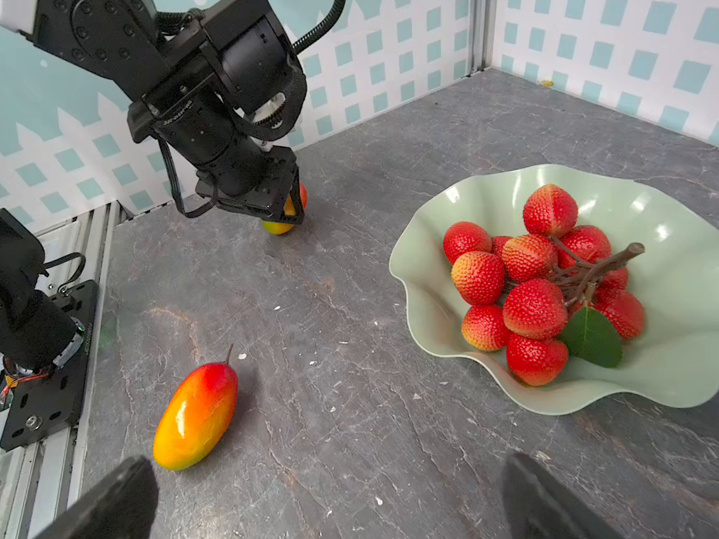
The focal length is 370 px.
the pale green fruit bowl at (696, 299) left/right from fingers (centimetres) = right: 25.1
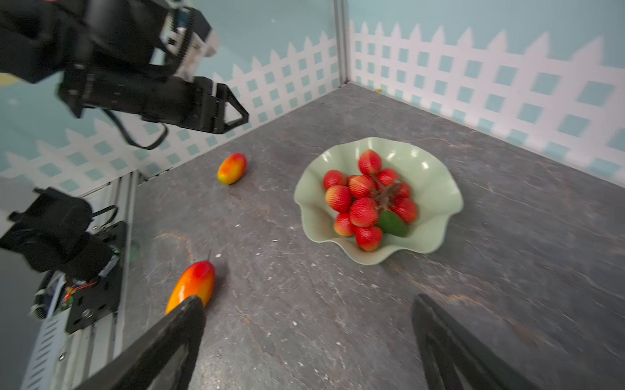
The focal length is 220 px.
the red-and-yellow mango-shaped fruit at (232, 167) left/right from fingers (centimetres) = left: 15.7
